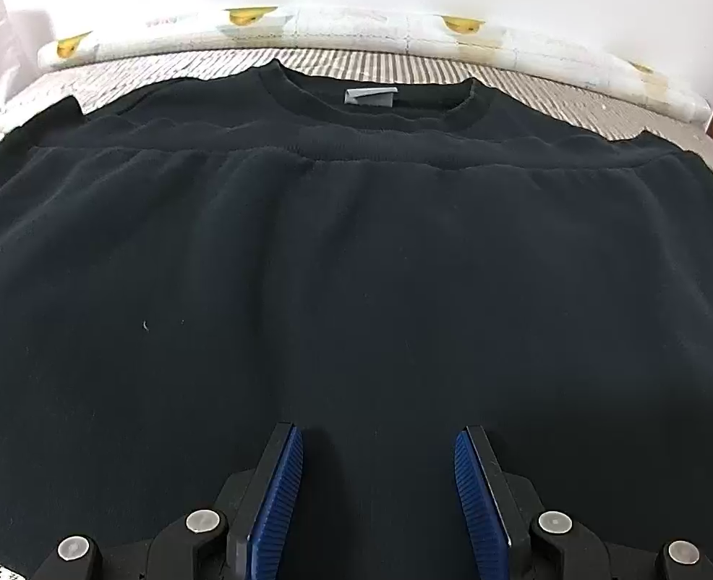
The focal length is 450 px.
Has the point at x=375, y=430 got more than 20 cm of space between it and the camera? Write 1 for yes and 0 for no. 0
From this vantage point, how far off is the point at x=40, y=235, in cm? roughly 16.7 cm
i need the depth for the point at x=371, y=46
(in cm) roughly 43.9 cm
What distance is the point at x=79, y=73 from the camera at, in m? roughly 0.422 m
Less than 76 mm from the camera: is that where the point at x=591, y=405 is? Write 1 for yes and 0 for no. 0
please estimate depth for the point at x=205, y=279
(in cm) roughly 16.3 cm
